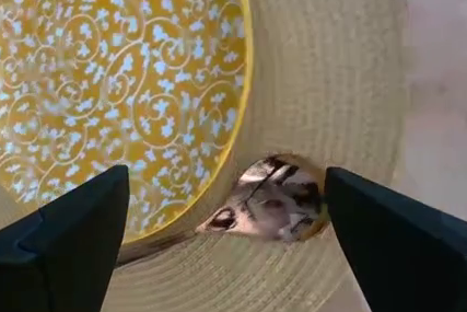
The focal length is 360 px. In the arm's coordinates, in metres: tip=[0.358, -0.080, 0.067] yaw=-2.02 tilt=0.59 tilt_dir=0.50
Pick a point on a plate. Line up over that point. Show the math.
Plate: at (109, 23)
Spot straight below the gripper: (289, 158)
Error right in the image ≈ -0.108 m
Error up in the image ≈ 0.074 m
Image right, in the arm's axes = (cos(yaw), sin(yaw)) = (cos(-2.02), sin(-2.02)) = (-0.434, -0.901)
Image up, in the arm's axes = (-sin(yaw), cos(yaw)) = (0.901, -0.434)
Move = error right · image right + error up · image up = -0.108 · (-0.434, -0.901) + 0.074 · (0.901, -0.434) = (0.114, 0.065) m
New position = tip + move = (0.358, -0.080) + (0.114, 0.065) = (0.472, -0.015) m
Distance to move = √(0.114² + 0.065²) = 0.131 m
Lined up already (within 0.02 m)? 0.131 ≥ 0.02, so no
